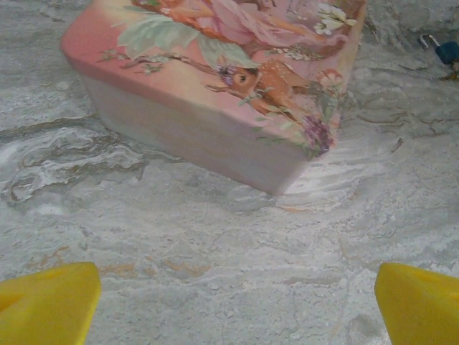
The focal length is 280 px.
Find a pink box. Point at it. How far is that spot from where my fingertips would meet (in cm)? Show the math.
Where the fingertips would meet: pixel (236, 279), depth ≈ 9.3 cm
Pink box: pixel (232, 85), depth ≈ 17.1 cm
Ahead = object depth - fingertip depth = 17.1 - 9.3 = 7.8 cm
Right of the fingertips ≈ -0.2 cm
Down from the fingertips ≈ -8.8 cm
Straight-line distance = sqrt(ahead^2 + right^2 + down^2) = sqrt(7.8^2 + (-0.2)^2 + (-8.8)^2) = 11.8 cm
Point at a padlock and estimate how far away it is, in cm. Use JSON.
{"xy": [447, 50], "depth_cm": 34.1}
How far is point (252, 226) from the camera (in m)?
0.227
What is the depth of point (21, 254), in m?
0.194
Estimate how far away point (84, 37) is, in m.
0.168
